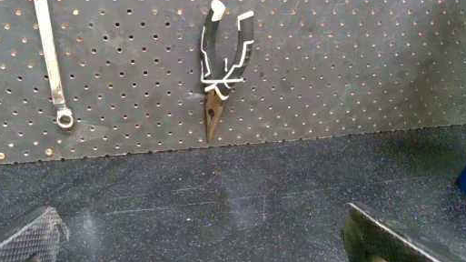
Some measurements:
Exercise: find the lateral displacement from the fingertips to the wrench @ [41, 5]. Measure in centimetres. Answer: Around 15cm left.
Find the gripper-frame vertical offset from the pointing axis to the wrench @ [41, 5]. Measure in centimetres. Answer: Shift 4cm up.
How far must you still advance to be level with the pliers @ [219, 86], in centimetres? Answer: 23cm in the pointing direction.
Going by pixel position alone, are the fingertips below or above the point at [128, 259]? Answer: In the picture, the fingertips are above the point at [128, 259].
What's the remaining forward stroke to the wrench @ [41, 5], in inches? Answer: Still 8in.
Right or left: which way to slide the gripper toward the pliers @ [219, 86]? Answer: right
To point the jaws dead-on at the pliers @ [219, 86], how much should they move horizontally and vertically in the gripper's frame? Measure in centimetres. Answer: Shift 1cm right and 4cm down.
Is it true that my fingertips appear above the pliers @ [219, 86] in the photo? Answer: No.
